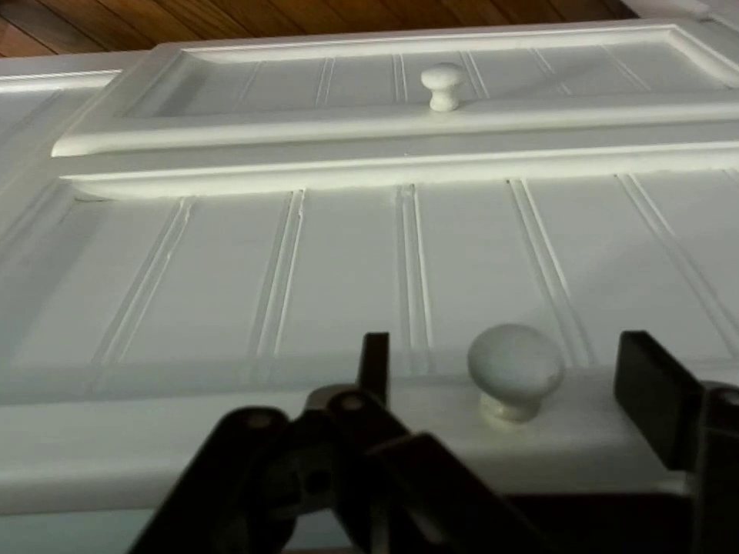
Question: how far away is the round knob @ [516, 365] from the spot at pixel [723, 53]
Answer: roughly 40.2 cm

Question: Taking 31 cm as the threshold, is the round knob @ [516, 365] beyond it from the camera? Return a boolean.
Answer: false

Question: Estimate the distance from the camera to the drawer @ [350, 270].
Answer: roughly 24.6 cm

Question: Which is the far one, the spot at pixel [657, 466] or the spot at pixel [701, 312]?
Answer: the spot at pixel [701, 312]

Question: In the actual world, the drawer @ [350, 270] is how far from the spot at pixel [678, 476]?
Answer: roughly 14.6 cm

